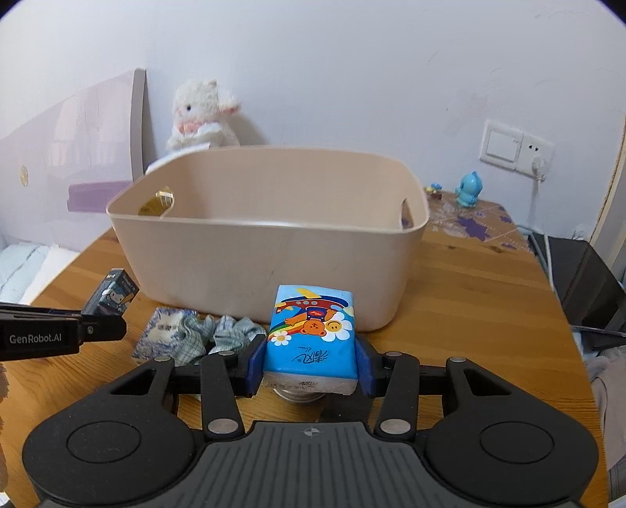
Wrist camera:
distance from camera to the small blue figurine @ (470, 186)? 49.2 centimetres.
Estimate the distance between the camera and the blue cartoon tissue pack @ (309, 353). 12.3 centimetres.
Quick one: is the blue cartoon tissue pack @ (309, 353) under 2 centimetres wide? Nope.
